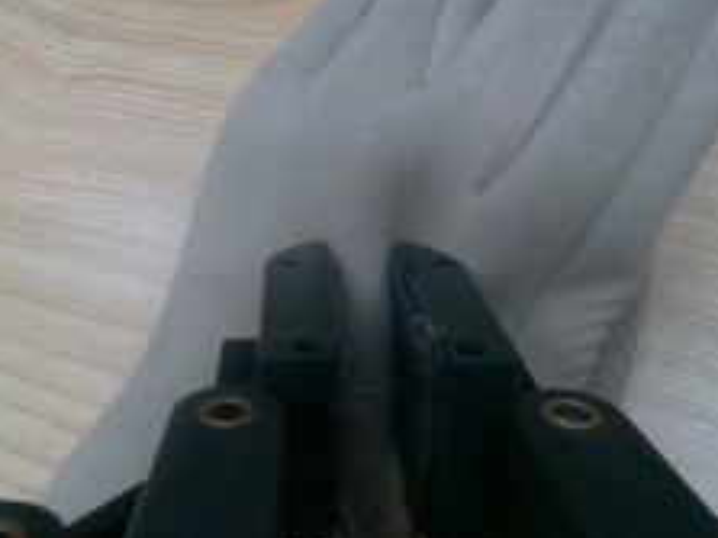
Prompt: How far off is the surface at (27, 214) from whoever took this picture?
Options: 28.0 cm | 9.1 cm | 16.0 cm
Response: 16.0 cm

Prompt: Let me know the depth of the surface at (484, 117).
Options: 3.2 cm | 5.9 cm | 10.8 cm
Response: 10.8 cm

Prompt: please estimate depth for the surface at (600, 194)
Options: 2.2 cm | 6.3 cm | 10.5 cm | 3.8 cm
Response: 10.5 cm

Prompt: At what distance from the camera does the surface at (69, 401) appear?
Options: 13.7 cm | 5.4 cm | 8.6 cm | 3.4 cm
Response: 13.7 cm

Prompt: Which one is more distant from the lens: the surface at (204, 75) or the surface at (684, 162)?
Options: the surface at (204, 75) | the surface at (684, 162)
Response: the surface at (204, 75)

Prompt: Depth to the surface at (123, 66), please.
Options: 33.9 cm | 63.3 cm | 18.1 cm
Response: 18.1 cm

Prompt: Give the 3D distance separating the surface at (684, 162) and the surface at (123, 66).
Options: 13.9 cm | 29.1 cm | 61.1 cm
Response: 13.9 cm

Prompt: If you stretched a string from the surface at (69, 401) straight to the surface at (484, 117), how long would it be?
Options: 15.7 cm | 9.7 cm
Response: 9.7 cm

